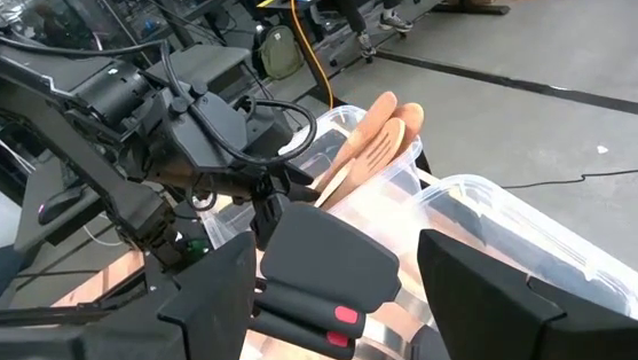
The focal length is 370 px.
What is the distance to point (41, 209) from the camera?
97.8 centimetres

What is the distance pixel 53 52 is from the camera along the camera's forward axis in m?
0.373

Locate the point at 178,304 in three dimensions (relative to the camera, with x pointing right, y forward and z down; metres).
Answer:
(-0.024, 0.063, 0.021)

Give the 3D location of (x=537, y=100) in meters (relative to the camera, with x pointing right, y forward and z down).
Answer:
(1.140, 1.955, -0.416)

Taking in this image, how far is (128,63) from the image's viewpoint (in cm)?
35.1

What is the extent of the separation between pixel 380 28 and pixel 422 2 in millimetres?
559

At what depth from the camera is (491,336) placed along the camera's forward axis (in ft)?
0.237

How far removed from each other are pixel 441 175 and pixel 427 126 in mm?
460

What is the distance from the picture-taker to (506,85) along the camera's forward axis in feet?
7.094

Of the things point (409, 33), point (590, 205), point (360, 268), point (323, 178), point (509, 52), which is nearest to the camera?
point (360, 268)

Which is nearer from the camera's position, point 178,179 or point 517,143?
point 178,179

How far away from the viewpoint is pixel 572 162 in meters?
1.575

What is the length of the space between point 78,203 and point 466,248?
43.92 inches

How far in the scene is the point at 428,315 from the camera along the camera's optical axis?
0.329m

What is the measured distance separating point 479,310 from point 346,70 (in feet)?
11.085

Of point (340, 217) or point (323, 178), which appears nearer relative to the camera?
point (340, 217)

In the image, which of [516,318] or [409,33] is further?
[409,33]

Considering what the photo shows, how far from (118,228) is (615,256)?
1443mm

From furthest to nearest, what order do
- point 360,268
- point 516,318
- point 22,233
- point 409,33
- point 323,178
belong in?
point 409,33
point 22,233
point 323,178
point 360,268
point 516,318

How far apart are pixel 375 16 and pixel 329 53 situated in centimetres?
54.3

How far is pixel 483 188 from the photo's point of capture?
1.065ft

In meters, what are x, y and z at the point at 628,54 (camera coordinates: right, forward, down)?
(1.582, 1.927, -0.643)

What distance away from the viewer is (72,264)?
245.1 centimetres
